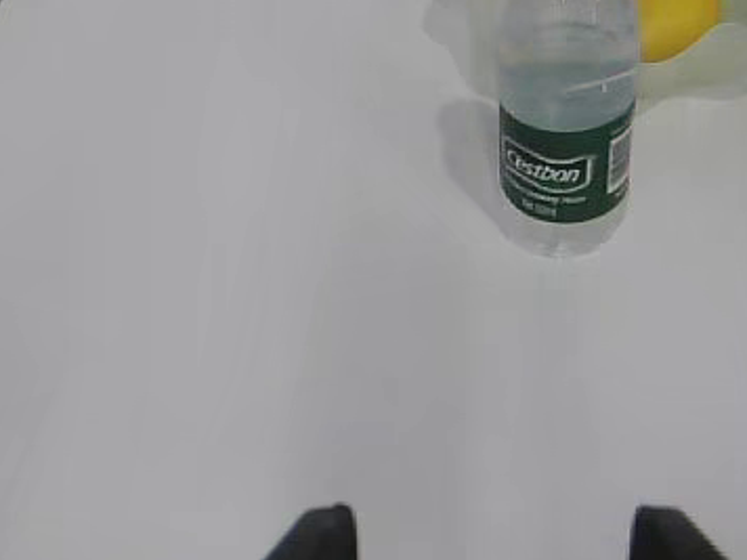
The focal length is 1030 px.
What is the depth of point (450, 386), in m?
0.43
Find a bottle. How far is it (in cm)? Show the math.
Location: (571, 17)
Opposite edges: (498, 54), (638, 54)
Apparent span = 638 - 498 = 140 px
Physical span ≈ 5.5 cm
Depth = focal length * physical span / apparent span = 1030 * 5.5 / 140 = 40.5 cm
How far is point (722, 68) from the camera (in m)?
0.51
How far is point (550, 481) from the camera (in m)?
0.40
